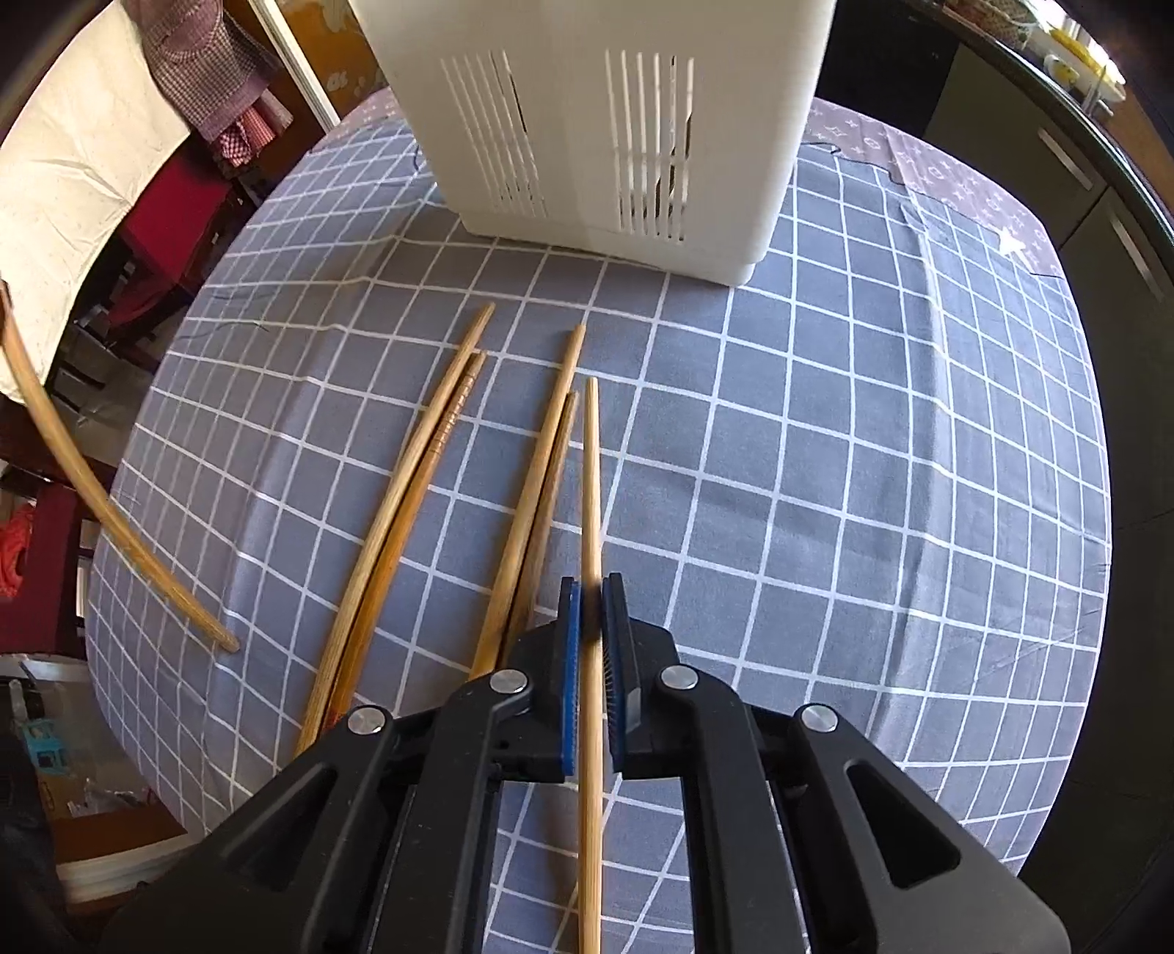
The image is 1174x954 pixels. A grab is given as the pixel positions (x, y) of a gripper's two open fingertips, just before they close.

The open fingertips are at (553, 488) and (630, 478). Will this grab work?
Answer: Yes

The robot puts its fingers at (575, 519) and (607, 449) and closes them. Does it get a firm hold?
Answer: No

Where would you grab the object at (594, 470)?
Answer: [[551, 472], [633, 482]]

